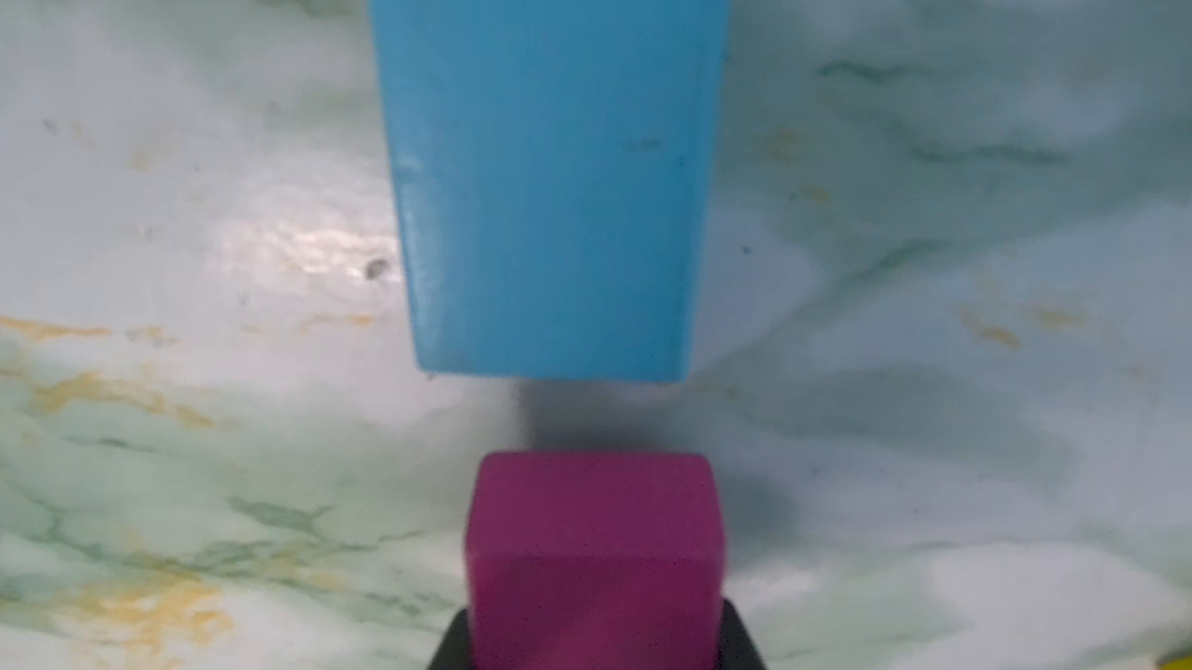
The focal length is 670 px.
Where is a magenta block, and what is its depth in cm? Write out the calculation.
Pixel: (596, 539)
Edge pixels: (474, 662), (713, 664)
Apparent size = √((713 − 474)² + (664 − 662)²) = 239 px
Physical size ≈ 2.7 cm
Distance = focal length × physical size / apparent size = 670 × 2.7 / 239 = 7.6 cm
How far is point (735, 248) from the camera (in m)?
0.077
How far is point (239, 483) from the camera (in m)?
0.100
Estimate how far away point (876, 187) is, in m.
0.073
